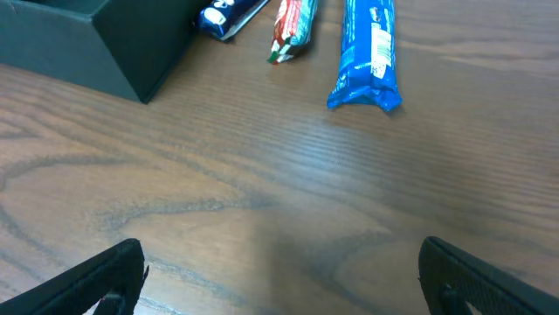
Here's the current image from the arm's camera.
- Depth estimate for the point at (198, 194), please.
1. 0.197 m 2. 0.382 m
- 1
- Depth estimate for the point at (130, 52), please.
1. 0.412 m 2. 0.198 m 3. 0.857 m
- 2
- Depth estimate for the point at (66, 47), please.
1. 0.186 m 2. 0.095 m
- 1
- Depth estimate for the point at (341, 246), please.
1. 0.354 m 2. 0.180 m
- 2
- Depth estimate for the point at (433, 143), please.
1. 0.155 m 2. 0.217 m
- 2
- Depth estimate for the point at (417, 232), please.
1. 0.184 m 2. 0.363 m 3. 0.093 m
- 1
